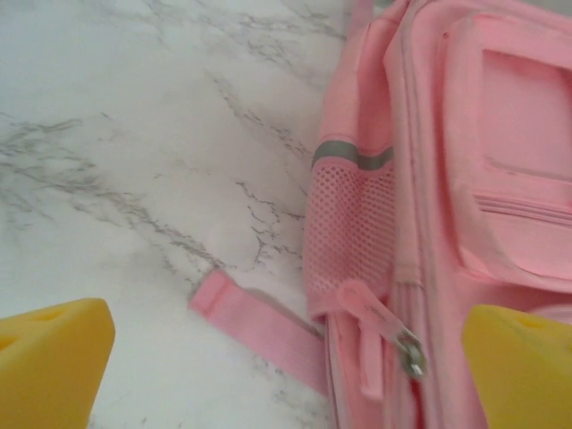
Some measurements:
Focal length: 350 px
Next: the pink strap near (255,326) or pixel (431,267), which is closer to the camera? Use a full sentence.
Comparing the pink strap near (255,326) and pixel (431,267), the smaller distance from the camera belongs to pixel (431,267).

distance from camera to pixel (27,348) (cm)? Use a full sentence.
In camera coordinates, pixel (27,348) has a depth of 6.6 centimetres.

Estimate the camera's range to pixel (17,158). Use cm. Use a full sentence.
Pixel (17,158) has a depth from the camera of 20.0 centimetres.

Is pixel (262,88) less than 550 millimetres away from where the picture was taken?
yes

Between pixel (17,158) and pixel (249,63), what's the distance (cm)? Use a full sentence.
From pixel (17,158) to pixel (249,63) it is 15.8 centimetres.

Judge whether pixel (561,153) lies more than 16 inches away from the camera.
no

